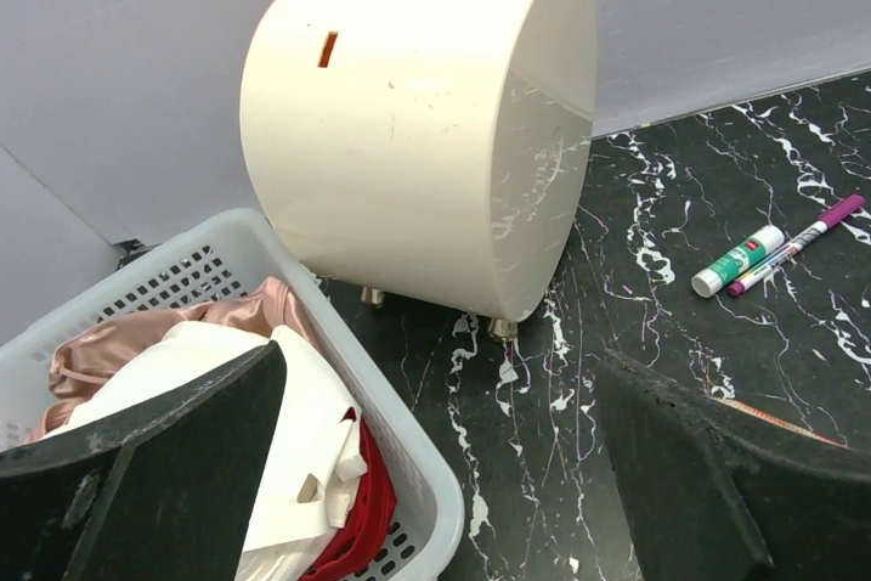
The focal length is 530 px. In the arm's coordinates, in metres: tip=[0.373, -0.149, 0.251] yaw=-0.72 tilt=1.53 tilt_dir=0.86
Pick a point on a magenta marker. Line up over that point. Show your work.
Magenta marker: at (848, 206)
Spot straight below the gripper: (520, 551)
Error right in the picture ≈ 0.289 m
Error up in the picture ≈ 0.243 m
Picture right, in the arm's axes = (cos(yaw), sin(yaw)) = (cos(-0.72), sin(-0.72)) = (0.752, -0.659)
Picture up, in the arm's axes = (-sin(yaw), cos(yaw)) = (0.659, 0.752)
Move = error right × picture right + error up × picture up = 0.289 × (0.752, -0.659) + 0.243 × (0.659, 0.752) = (0.377, -0.008) m
Target = tip + move = (0.373, -0.149) + (0.377, -0.008) = (0.750, -0.157) m
Length of the move = √(0.377² + (-0.008)²) = 0.377 m
Already lined up (within 0.02 m)? 0.377 ≥ 0.02, so no
